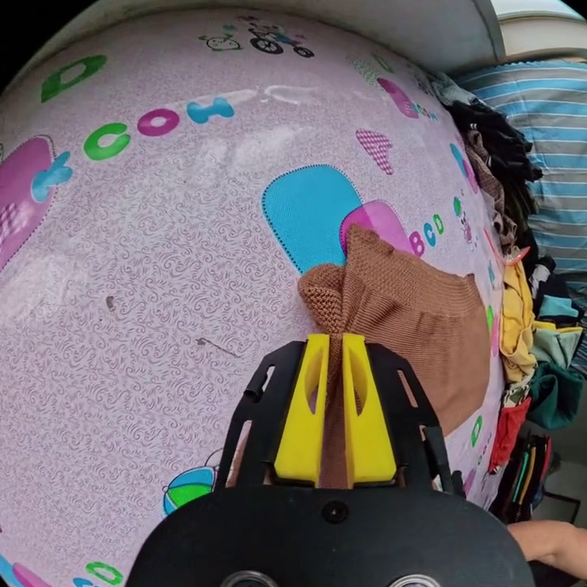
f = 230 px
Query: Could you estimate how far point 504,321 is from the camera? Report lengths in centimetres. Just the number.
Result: 54.6
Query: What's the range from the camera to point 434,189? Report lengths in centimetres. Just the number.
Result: 37.7
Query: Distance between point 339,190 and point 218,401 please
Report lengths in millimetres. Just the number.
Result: 236
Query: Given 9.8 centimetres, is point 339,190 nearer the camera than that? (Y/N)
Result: N.
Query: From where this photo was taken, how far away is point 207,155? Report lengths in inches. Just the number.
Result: 6.9
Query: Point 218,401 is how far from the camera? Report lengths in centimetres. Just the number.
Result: 15.3
